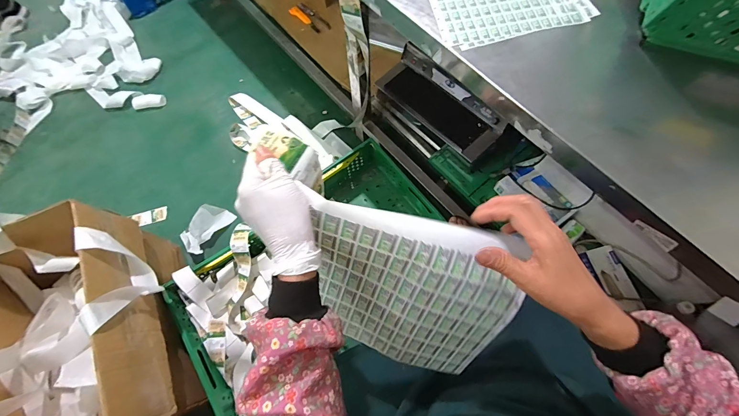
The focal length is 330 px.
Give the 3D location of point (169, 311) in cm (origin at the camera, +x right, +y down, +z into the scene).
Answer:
(-61.9, 32.1, 100.9)

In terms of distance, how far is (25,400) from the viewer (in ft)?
2.842

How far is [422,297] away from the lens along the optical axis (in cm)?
36.2

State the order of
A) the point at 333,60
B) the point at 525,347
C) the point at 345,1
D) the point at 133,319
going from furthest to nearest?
the point at 333,60, the point at 133,319, the point at 345,1, the point at 525,347

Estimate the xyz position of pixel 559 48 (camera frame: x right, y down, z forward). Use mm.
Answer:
(365, -306, 623)

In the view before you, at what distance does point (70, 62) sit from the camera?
156.3cm

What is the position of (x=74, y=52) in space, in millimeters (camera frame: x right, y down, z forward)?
(-1433, -755, 1579)

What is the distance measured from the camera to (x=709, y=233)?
0.462 m

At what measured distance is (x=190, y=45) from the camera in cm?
165.5

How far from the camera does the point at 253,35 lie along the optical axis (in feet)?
5.388

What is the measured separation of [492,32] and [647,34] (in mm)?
270

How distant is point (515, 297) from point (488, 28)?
0.518 m

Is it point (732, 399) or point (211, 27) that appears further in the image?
point (211, 27)

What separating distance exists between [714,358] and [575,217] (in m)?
0.801

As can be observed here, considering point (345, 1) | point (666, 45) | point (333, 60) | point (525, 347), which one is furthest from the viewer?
point (333, 60)

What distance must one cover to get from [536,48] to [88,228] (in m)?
1.098

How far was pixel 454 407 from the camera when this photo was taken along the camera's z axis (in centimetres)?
46.6

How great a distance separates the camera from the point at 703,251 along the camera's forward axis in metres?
0.464

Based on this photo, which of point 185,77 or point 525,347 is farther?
point 185,77

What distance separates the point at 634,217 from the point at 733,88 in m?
0.315

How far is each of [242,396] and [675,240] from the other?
24.19 inches

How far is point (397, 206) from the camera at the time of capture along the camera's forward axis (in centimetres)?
134.8
